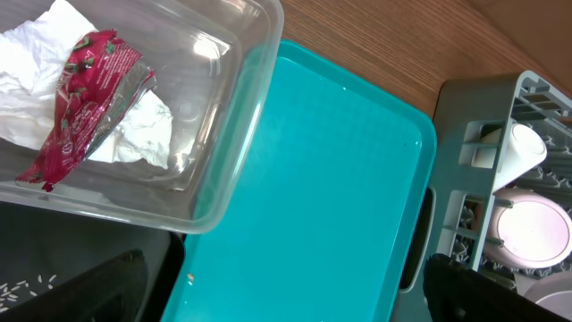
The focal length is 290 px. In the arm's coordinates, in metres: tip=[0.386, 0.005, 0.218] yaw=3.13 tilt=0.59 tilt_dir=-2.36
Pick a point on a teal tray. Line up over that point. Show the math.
Teal tray: pixel (298, 260)
Where the gripper would land: (211, 199)
Gap right in the image ~ 0.124 m
Gap up in the image ~ -0.102 m
Image right, in the arm's axes = (cos(yaw), sin(yaw)) = (cos(3.13), sin(3.13)) = (-1.000, 0.012)
Image up, in the arm's axes = (-sin(yaw), cos(yaw)) = (-0.012, -1.000)
Move = gap right * image right + gap up * image up = 0.124 * (-1.000, 0.012) + (-0.102) * (-0.012, -1.000) = (-0.123, 0.103) m
Target = tip + move = (0.386, 0.005) + (-0.123, 0.103) = (0.263, 0.108) m
Distance to move = sqrt((-0.123)**2 + 0.103**2) = 0.160 m
Lined up before the move (within 0.02 m)? 0.160 >= 0.02, so no
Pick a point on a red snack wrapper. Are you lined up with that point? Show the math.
Red snack wrapper: pixel (105, 79)
Where the gripper would land: (211, 199)
Gap right in the image ~ -0.070 m
Gap up in the image ~ 0.086 m
Image right, in the arm's axes = (cos(yaw), sin(yaw)) = (cos(3.13), sin(3.13)) = (-1.000, 0.012)
Image up, in the arm's axes = (-sin(yaw), cos(yaw)) = (-0.012, -1.000)
Move = gap right * image right + gap up * image up = -0.070 * (-1.000, 0.012) + 0.086 * (-0.012, -1.000) = (0.069, -0.087) m
Target = tip + move = (0.386, 0.005) + (0.069, -0.087) = (0.455, -0.082) m
Distance to move = sqrt(0.069**2 + (-0.087)**2) = 0.111 m
Lined up (within 0.02 m)? 0.111 >= 0.02, so no
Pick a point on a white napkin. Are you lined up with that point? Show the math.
White napkin: pixel (37, 45)
Where the gripper would land: (211, 199)
Gap right in the image ~ -0.117 m
Gap up in the image ~ 0.113 m
Image right, in the arm's axes = (cos(yaw), sin(yaw)) = (cos(3.13), sin(3.13)) = (-1.000, 0.012)
Image up, in the arm's axes = (-sin(yaw), cos(yaw)) = (-0.012, -1.000)
Move = gap right * image right + gap up * image up = -0.117 * (-1.000, 0.012) + 0.113 * (-0.012, -1.000) = (0.116, -0.114) m
Target = tip + move = (0.386, 0.005) + (0.116, -0.114) = (0.502, -0.109) m
Distance to move = sqrt(0.116**2 + (-0.114)**2) = 0.163 m
Lined up (within 0.02 m)? 0.163 >= 0.02, so no
